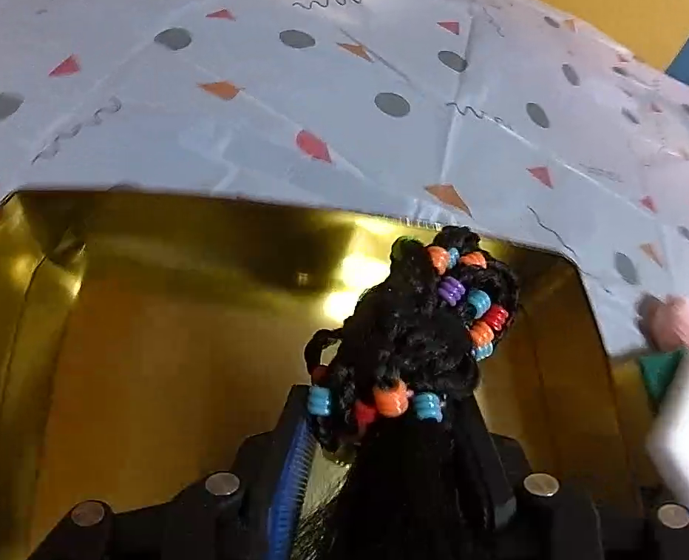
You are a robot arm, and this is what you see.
When you look at this photo, can you tell me which of the two, point (590, 419) or point (444, 470), is positioned farther away from the camera that took it?
Point (590, 419).
When you look at this photo, can you tell me which of the two, point (28, 407) or point (466, 166), is positioned farther away from the camera that took it?
Point (466, 166).
When you look at this photo, can you tell me which of the two, point (115, 493) or point (358, 268), is positioned farther away from the camera that took it?
Point (358, 268).
Give the depth of point (387, 262) relative to the camera.
Around 0.212 m.
Say how far point (387, 262) is from point (466, 166).
Around 0.135 m.
How far from point (28, 407) is point (358, 268)?
Around 0.168 m.
